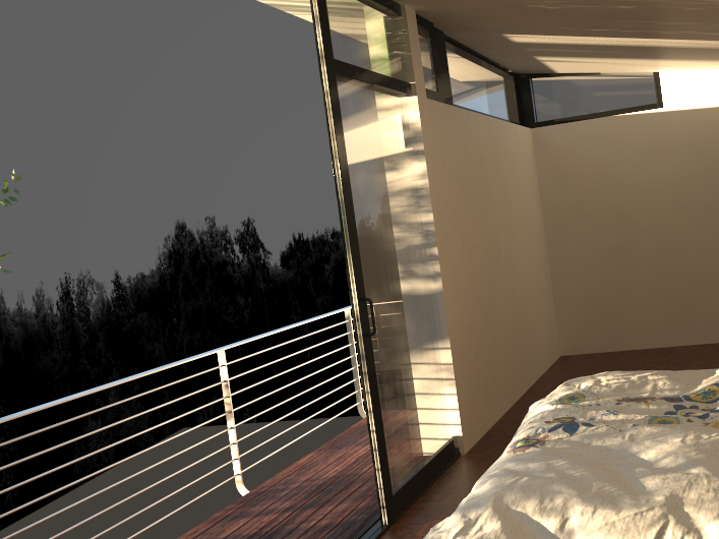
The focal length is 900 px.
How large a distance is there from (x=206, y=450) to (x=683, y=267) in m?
32.6

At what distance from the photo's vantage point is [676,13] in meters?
4.75

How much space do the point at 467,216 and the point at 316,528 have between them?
2.21 metres

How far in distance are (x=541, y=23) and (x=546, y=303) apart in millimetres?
2785

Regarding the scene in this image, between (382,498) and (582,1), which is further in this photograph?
(582,1)

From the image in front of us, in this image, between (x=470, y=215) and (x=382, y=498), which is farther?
(x=470, y=215)

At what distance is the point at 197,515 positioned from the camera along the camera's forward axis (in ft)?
98.6

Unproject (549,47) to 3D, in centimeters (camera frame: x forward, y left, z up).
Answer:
(611, -132, 155)

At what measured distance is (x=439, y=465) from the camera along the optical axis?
4.61m

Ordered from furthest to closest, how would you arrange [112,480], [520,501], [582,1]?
[112,480] → [582,1] → [520,501]

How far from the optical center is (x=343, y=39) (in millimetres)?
4071

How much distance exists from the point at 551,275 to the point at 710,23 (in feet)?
9.93

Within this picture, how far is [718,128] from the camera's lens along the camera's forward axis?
274 inches

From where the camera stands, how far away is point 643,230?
7.28m

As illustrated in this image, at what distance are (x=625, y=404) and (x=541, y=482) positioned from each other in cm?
83

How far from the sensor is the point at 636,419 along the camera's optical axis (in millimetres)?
2731

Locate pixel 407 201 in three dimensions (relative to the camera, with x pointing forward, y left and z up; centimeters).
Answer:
(461, -25, 35)

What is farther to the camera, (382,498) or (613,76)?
(613,76)

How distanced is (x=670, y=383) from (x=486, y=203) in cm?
290

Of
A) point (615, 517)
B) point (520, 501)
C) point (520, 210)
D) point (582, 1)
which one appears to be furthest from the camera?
point (520, 210)

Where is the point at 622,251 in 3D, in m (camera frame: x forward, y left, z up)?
(7.36, -2.21, 0.15)

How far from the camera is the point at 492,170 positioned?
6.18 m

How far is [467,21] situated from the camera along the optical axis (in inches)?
207
